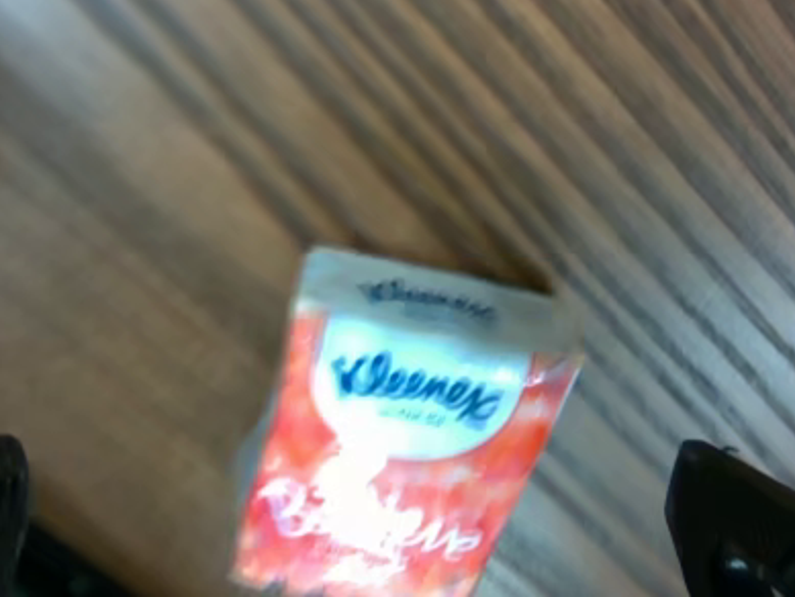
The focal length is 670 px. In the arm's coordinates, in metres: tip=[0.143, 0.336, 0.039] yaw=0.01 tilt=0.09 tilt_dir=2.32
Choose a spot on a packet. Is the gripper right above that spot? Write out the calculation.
Packet: pixel (426, 381)
Going straight down, the gripper lands at: (357, 383)
Gap right in the image ~ 0.012 m
Gap up in the image ~ 0.001 m
Image right, in the arm's axes = (cos(yaw), sin(yaw)) = (cos(0.01), sin(0.01)) = (1.000, 0.010)
Image up, in the arm's axes = (-sin(yaw), cos(yaw)) = (-0.010, 1.000)
Move = gap right * image right + gap up * image up = 0.012 * (1.000, 0.010) + 0.001 * (-0.010, 1.000) = (0.012, 0.001) m
Goal = tip + move = (0.143, 0.336) + (0.012, 0.001) = (0.155, 0.337) m
Length of the move = sqrt(0.012**2 + 0.001**2) = 0.012 m
Lined up (within 0.02 m)? 0.012 < 0.02, so yes
